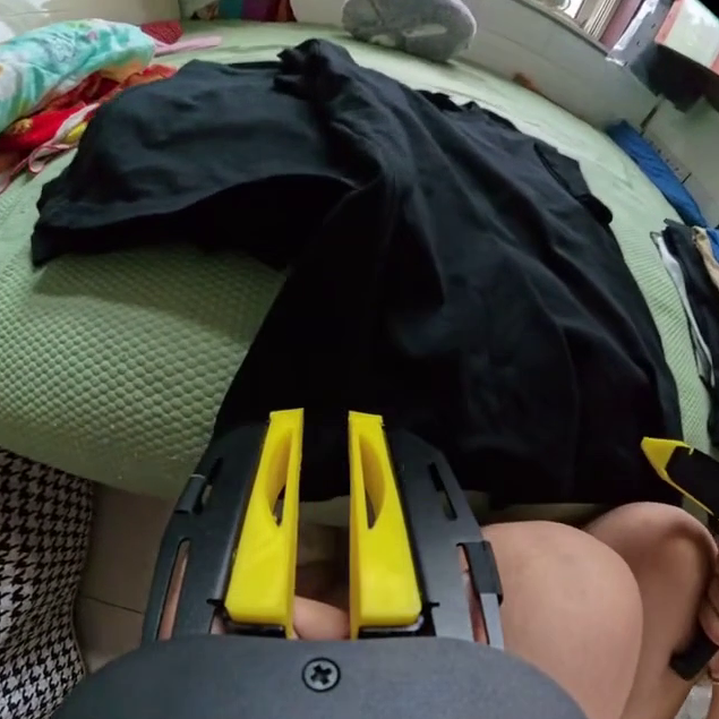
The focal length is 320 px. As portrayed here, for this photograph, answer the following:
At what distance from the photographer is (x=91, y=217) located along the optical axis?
203mm

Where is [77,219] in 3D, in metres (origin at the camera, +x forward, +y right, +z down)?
(0.199, -0.236, -0.141)

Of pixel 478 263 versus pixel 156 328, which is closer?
pixel 156 328

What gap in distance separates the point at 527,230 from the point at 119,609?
41.37 inches

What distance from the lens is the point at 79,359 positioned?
0.637ft

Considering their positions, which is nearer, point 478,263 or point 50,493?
point 478,263

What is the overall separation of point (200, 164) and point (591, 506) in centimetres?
50.6

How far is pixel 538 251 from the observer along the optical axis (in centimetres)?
35.0

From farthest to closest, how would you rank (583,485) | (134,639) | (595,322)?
(134,639) > (595,322) > (583,485)

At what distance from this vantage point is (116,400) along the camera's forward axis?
0.20 meters

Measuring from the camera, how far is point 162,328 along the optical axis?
8.55 inches

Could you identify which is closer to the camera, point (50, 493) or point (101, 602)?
point (50, 493)

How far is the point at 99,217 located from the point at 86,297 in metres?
0.07

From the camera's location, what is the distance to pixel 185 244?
24.9 cm

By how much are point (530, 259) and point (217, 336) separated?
32.7 centimetres

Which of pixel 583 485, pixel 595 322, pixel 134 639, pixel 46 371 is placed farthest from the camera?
pixel 134 639

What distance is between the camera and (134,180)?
0.712 feet

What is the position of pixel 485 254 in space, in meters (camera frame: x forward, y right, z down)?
(0.297, 0.122, -0.106)

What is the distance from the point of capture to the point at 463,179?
36.4 centimetres

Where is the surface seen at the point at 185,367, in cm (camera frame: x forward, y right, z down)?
(21.4, -12.8, 0.1)

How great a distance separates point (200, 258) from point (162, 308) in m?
0.06

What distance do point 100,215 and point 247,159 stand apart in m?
0.14

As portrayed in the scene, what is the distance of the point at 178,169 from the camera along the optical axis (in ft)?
0.77
